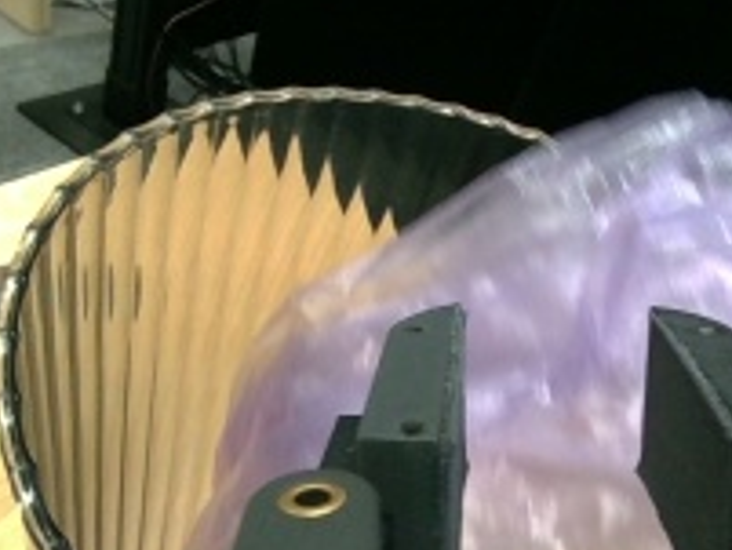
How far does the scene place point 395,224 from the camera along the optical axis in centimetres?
25.5

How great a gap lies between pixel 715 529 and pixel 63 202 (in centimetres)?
14.3

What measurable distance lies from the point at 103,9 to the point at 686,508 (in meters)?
2.290

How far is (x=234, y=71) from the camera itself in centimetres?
177.9

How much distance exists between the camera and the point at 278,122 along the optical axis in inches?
8.95

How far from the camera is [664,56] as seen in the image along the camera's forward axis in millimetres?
1127

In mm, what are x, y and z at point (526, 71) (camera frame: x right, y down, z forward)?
(265, -333, 1293)

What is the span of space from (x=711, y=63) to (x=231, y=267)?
1044 mm

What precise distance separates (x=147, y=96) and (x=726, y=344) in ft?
5.664

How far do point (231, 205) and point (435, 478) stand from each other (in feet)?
0.526

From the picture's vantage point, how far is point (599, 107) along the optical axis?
4.018ft

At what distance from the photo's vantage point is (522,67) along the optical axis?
1.295 m

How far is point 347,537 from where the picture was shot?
68 mm

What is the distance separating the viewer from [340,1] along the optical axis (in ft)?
4.857

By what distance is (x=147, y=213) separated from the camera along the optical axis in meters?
0.203

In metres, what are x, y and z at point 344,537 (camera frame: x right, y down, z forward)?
(-0.002, 0.023, 0.068)

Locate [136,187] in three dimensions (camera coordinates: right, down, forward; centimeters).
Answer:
(-5.2, -2.0, 19.7)
